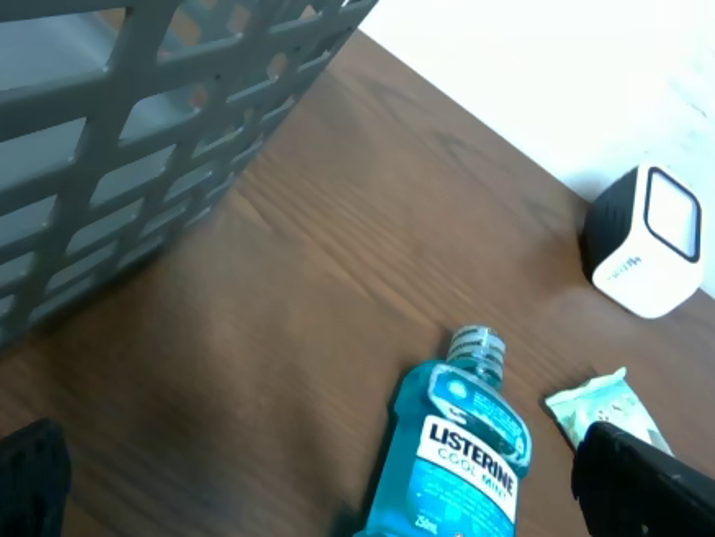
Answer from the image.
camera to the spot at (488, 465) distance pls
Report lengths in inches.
About 9.8 in.
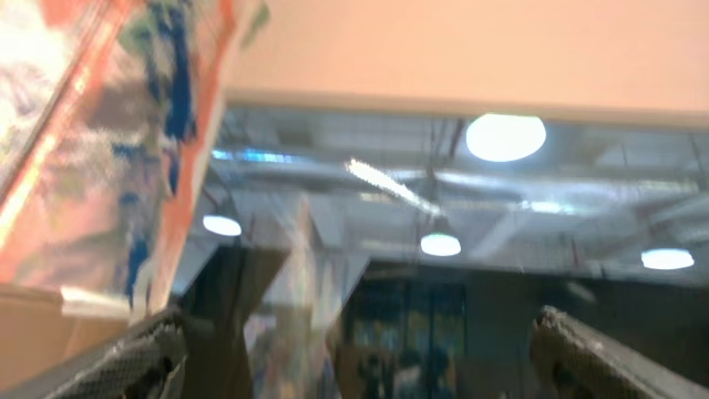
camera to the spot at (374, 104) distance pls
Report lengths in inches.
About 43.0 in.
